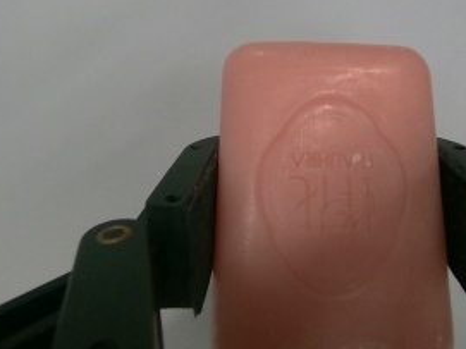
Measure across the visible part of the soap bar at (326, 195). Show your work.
Physical size ≈ 4.8 cm
Edge pixels: (219, 195), (439, 195)
Size in the image = 439 - 219 = 220 px
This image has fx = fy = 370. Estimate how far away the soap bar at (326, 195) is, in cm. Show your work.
Distance = focal length * physical size / size in the image = 370 * 4.8 / 220 = 8.1 cm
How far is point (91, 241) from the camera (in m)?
0.06
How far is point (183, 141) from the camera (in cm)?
13.8
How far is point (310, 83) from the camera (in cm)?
8.4
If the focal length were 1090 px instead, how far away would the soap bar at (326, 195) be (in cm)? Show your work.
Distance = focal length * physical size / size in the image = 1090 * 4.8 / 220 = 23.8 cm
